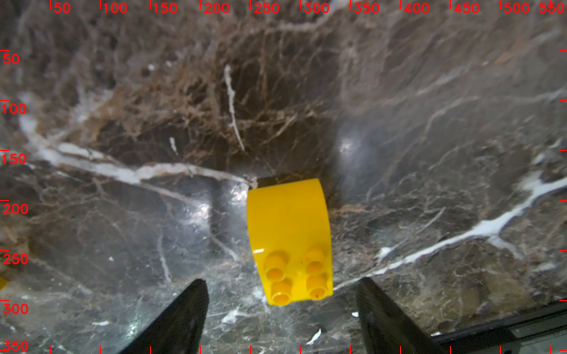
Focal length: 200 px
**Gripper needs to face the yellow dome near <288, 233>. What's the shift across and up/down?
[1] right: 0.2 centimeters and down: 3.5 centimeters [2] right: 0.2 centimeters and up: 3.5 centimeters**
[2] right: 0.2 centimeters and up: 3.5 centimeters

